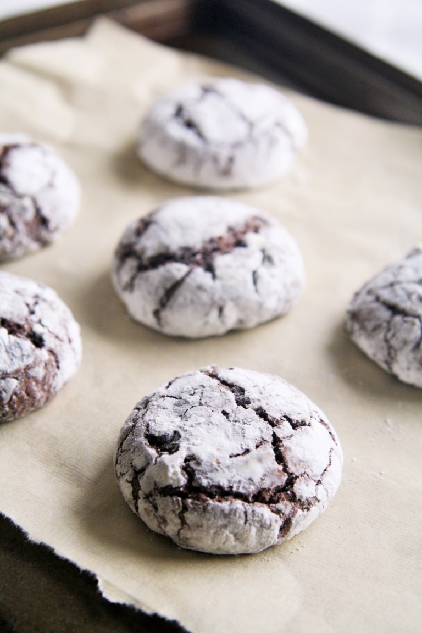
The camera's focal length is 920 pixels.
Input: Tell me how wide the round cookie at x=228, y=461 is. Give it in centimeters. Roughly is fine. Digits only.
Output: 5
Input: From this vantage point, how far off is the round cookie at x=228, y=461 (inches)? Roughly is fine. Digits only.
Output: 9
